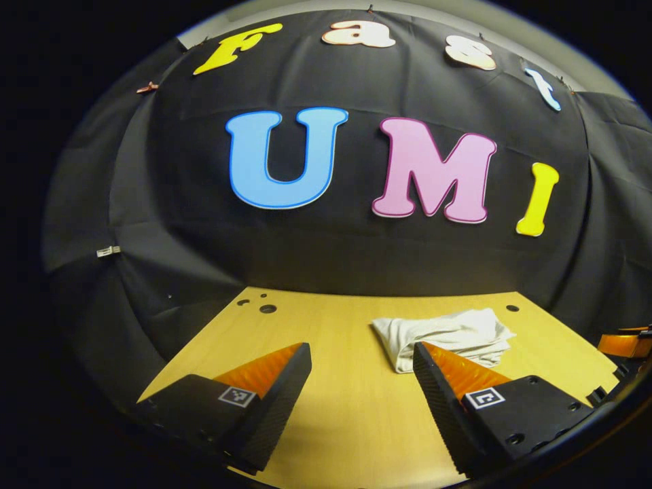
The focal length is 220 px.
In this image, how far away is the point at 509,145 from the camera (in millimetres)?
408

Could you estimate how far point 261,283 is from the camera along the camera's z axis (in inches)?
28.98

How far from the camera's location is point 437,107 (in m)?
0.410

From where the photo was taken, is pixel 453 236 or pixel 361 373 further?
pixel 453 236

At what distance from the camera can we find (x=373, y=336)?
495 mm

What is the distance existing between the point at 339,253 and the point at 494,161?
56.2 centimetres

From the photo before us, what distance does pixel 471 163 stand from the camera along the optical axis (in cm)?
45.1

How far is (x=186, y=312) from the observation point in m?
0.679

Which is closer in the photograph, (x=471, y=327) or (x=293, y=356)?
(x=293, y=356)

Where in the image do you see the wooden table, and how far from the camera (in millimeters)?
(337, 325), 550 millimeters

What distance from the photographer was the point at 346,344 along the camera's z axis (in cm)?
46.9

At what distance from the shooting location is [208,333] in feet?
1.552

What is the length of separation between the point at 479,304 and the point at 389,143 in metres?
0.658

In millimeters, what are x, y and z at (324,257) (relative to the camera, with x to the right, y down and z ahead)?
(-6, 45, 648)

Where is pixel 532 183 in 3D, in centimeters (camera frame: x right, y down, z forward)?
(65.0, -23.8, 43.7)

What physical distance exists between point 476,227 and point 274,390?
66.4cm

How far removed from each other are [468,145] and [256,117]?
582 mm

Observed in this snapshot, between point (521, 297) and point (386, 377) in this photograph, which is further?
point (521, 297)
